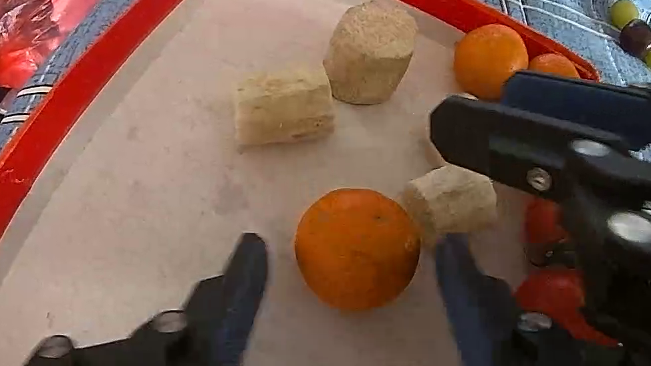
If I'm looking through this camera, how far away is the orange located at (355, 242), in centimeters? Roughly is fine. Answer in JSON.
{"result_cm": 11}
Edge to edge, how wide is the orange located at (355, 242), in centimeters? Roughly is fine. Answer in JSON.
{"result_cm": 4}
